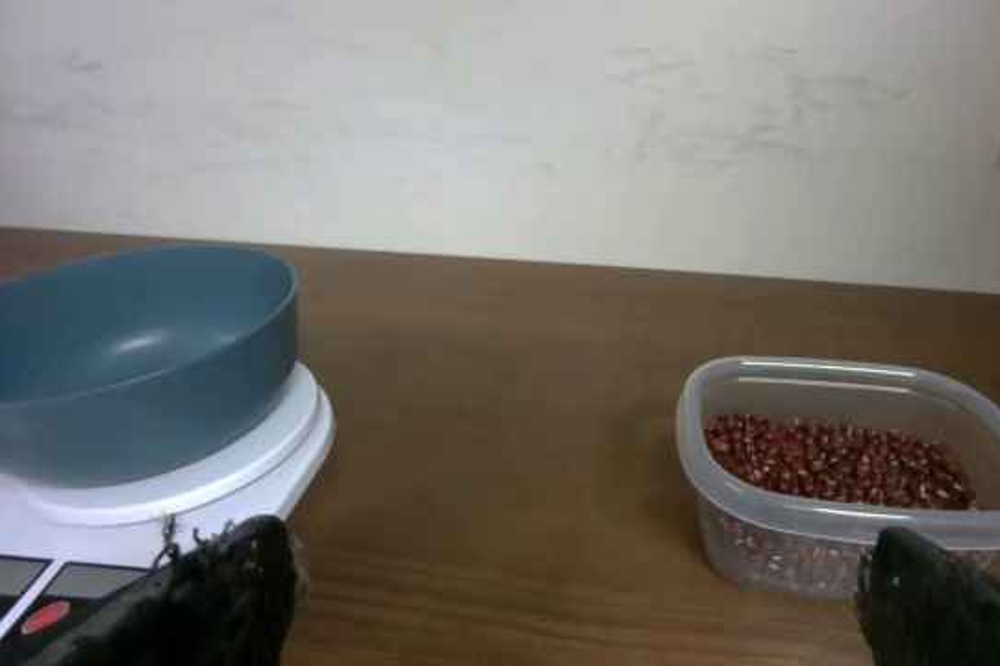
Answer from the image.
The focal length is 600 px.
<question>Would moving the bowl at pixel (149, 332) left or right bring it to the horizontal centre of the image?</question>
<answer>Right.</answer>
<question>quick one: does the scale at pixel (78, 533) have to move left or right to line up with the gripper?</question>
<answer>Right.</answer>
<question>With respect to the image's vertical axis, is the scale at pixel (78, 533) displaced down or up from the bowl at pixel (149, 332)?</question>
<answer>Down.</answer>
